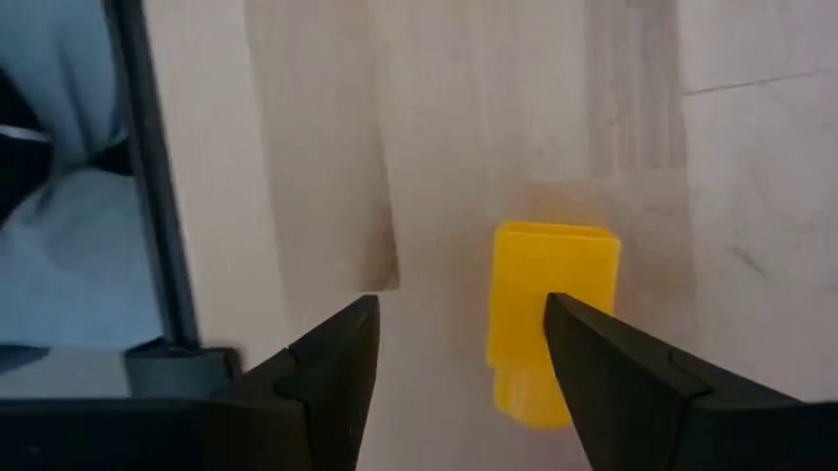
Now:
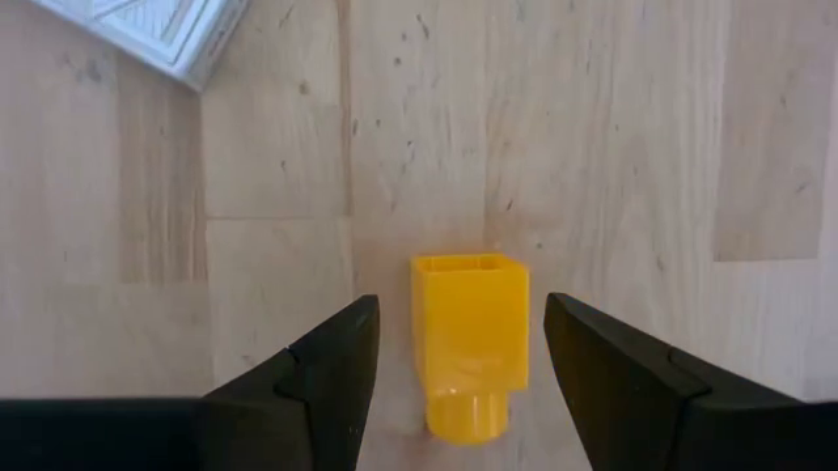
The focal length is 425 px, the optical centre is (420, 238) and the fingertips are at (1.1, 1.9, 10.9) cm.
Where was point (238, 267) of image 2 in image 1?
[727, 146]
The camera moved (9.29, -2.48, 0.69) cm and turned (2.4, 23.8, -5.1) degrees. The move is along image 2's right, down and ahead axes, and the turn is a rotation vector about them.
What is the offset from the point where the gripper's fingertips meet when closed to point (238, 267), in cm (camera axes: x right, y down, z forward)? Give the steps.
Match in image 1: (727, 146)
Lens distortion: small
With the camera's turn undone = (727, 146) rotated by (-2.4, -23.8, 5.1) degrees = (514, 195)
Shift in x = 514 − 238 = 276 px
Pixels from centre = 514 − 420 = 94 px
Depth = (focal length × move right − pixels from centre × move ahead) / shift = (425 × 9.29 − 94 × 0.69) / 276 = (3948.25 − 64.86) / 276 = 3883.39 / 276 = 14.1 cm
Right of the camera = (x − centre x) × depth / focal length = (238 − 420) × 14.1 / 425 = -6.0 cm
Down from the camera = (y − centre y) × depth / focal length = (267 − 238) × 14.1 / 425 = 1.0 cm
From the fingertips = (right, down, depth) − fingertips = (-6.0, 1.0, 14.1) − (1.1, 1.9, 10.9) = (-7.1, -0.9, 3.2) cm
Between the fingers? no
